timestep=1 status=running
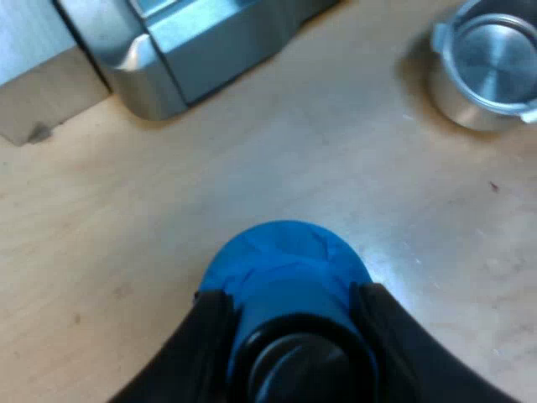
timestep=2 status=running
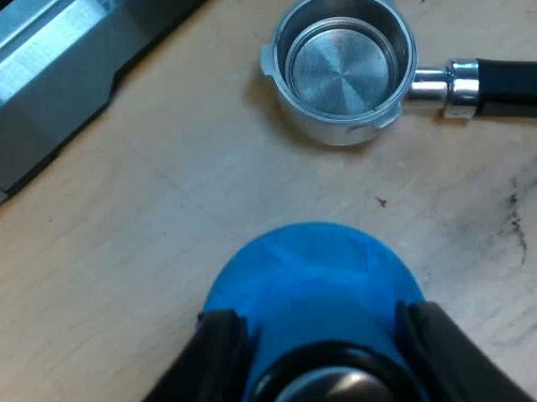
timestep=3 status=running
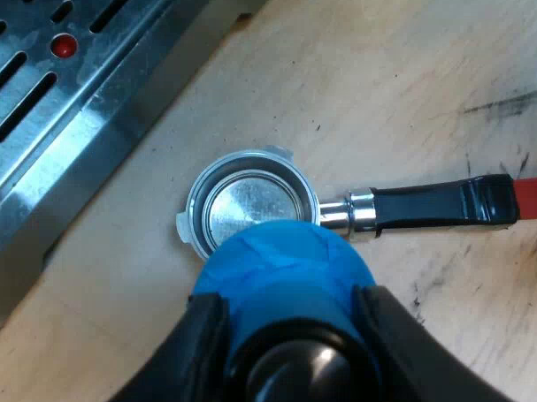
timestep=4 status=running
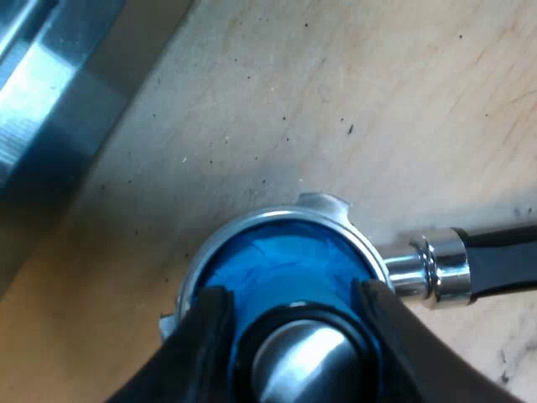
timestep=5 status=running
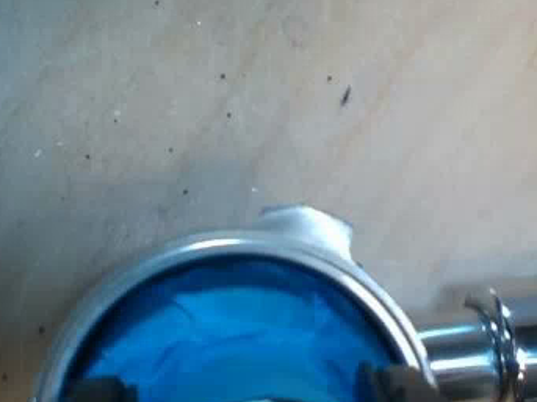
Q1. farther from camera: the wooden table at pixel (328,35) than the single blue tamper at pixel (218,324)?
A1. yes

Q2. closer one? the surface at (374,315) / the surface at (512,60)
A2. the surface at (374,315)

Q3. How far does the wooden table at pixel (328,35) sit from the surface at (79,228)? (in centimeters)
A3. 5.5 centimetres

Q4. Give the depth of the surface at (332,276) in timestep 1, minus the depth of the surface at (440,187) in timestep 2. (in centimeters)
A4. -16.2 centimetres

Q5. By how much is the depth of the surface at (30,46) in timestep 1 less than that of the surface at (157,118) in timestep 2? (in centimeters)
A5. 9.2 centimetres

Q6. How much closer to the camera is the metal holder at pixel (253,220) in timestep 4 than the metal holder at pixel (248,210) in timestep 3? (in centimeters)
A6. 11.7 centimetres

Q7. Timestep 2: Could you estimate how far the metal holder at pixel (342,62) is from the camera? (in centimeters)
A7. 28.2 centimetres

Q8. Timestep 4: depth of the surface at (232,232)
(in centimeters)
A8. 13.9 centimetres

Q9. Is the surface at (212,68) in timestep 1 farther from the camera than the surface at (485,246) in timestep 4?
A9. yes

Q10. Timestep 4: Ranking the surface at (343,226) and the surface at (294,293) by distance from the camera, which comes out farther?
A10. the surface at (343,226)

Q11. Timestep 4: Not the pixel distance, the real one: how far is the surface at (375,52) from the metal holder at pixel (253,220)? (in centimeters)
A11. 8.1 centimetres

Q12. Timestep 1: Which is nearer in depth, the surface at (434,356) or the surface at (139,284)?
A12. the surface at (434,356)

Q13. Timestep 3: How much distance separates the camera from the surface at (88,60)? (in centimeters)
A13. 23.0 centimetres

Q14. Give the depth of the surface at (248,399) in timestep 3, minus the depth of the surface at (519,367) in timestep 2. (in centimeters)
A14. -18.7 centimetres

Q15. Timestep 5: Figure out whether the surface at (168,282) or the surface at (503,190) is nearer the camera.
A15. the surface at (168,282)

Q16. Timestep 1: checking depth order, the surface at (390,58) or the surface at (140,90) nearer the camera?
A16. the surface at (140,90)

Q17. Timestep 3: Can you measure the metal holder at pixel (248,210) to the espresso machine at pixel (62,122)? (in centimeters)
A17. 9.0 centimetres

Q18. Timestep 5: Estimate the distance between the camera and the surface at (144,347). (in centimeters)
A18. 12.9 centimetres

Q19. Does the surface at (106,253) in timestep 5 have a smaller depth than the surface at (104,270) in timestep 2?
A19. yes

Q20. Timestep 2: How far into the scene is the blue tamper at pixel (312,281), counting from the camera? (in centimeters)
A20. 12.8 centimetres

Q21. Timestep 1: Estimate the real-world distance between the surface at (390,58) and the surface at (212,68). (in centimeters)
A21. 9.7 centimetres

